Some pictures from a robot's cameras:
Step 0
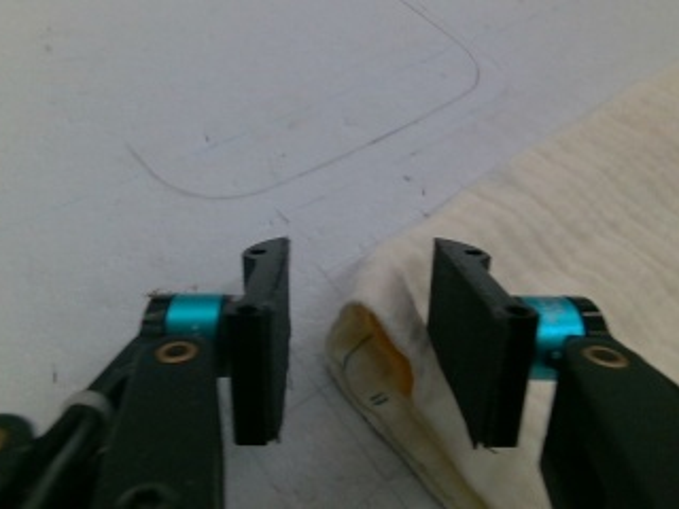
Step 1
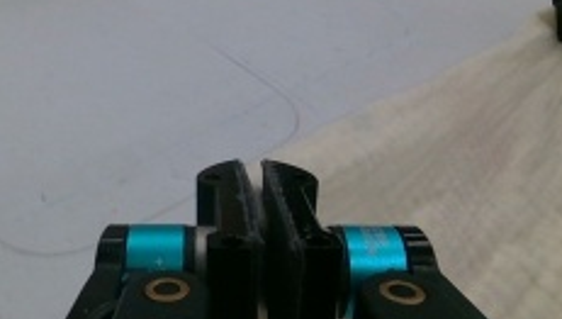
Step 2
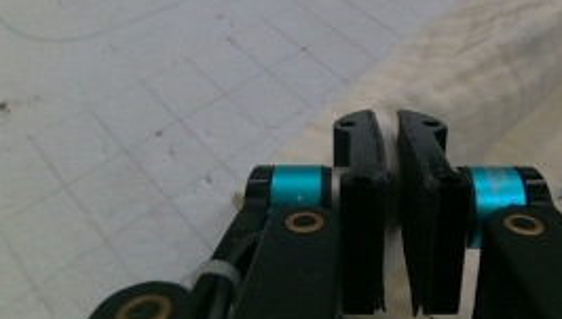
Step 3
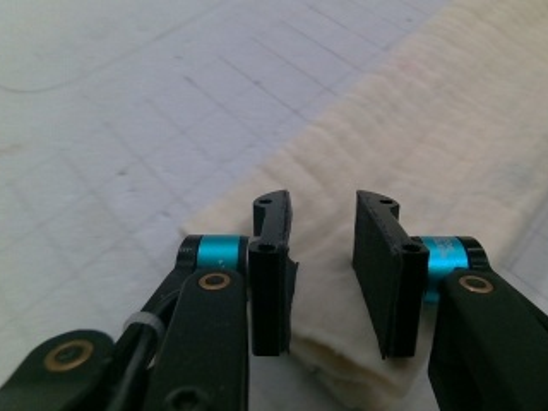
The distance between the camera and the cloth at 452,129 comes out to 14 cm.
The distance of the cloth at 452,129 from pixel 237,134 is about 8 cm.
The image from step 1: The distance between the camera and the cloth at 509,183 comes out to 23 cm.
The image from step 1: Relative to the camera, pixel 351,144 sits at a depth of 23 cm.
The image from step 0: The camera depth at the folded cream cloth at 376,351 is 10 cm.
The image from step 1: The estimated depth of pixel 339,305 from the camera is 8 cm.
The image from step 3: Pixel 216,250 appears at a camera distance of 8 cm.
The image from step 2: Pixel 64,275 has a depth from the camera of 13 cm.
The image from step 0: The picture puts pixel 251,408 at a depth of 7 cm.
